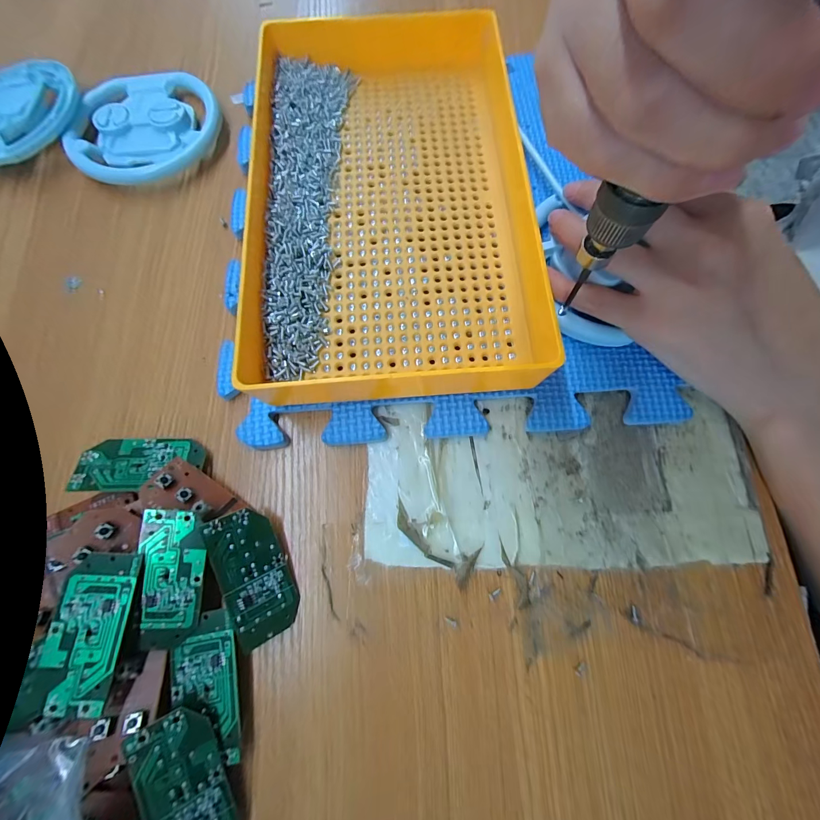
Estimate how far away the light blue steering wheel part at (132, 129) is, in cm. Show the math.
Endpoints: (61, 136), (219, 136)
Real span ≈ 11.2 cm
Span in pixels = 219 - 61 = 158 px
Focal length ≈ 350 px
Depth = focal length × real span / span in pixels = 350 × 11.2 / 158 = 24.8 cm
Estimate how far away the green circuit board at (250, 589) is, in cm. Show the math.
Endpoints: (229, 513), (274, 637)
Real span ≈ 6.3 cm
Span in pixels = √((274 - 229)² + (637 - 513)²) = 132 px
Depth = focal length × real span / span in pixels = 350 × 6.3 / 132 = 16.7 cm
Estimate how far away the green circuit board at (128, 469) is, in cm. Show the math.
Endpoints: (76, 465), (205, 465)
Real span ≈ 6.8 cm
Span in pixels = 205 - 76 = 129 px
Depth = focal length × real span / span in pixels = 350 × 6.8 / 129 = 18.4 cm
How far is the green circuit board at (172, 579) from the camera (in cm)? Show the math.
Endpoints: (171, 509), (171, 647)
Real span ≈ 6.3 cm
Span in pixels = 647 - 509 = 138 px
Depth = focal length × real span / span in pixels = 350 × 6.3 / 138 = 16.0 cm
